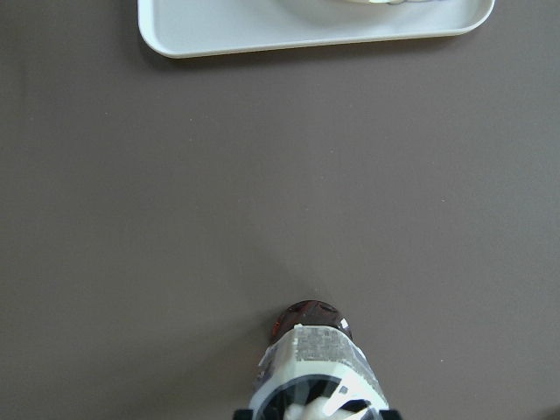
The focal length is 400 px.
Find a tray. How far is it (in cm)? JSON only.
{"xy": [178, 28], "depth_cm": 36.2}
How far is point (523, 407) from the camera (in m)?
0.325
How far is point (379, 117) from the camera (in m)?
0.349
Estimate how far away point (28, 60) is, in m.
0.369
